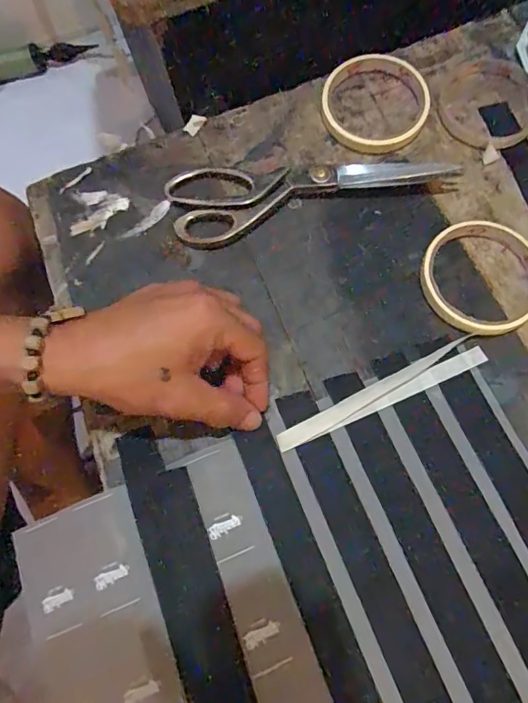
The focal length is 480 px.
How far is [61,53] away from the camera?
928mm

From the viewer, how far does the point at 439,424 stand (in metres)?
0.33

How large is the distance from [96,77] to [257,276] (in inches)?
33.24

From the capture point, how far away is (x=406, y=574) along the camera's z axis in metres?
0.32

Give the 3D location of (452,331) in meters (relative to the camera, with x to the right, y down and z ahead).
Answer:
(0.135, -0.015, 0.340)

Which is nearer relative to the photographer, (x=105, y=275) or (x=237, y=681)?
(x=237, y=681)

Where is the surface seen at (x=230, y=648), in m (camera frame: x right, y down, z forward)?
(-0.019, 0.170, 0.289)

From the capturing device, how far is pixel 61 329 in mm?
266

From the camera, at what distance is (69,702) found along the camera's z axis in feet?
0.95

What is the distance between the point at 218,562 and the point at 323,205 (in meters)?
0.27

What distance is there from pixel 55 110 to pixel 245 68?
66.2 cm

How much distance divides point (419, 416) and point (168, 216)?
24.2cm

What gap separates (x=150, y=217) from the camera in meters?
0.38

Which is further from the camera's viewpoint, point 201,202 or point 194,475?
point 201,202

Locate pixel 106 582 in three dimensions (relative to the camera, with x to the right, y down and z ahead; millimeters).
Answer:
(-94, 138, 301)

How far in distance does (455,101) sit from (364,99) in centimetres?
7.7

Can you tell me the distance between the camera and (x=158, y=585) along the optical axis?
29.8cm

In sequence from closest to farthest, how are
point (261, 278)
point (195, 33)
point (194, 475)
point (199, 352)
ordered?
point (199, 352) < point (194, 475) < point (261, 278) < point (195, 33)

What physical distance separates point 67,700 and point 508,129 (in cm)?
50.5

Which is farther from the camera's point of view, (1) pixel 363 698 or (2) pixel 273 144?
(2) pixel 273 144

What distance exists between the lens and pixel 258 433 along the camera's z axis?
0.32 meters

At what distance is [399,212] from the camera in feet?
1.21

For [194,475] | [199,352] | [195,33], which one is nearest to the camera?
[199,352]
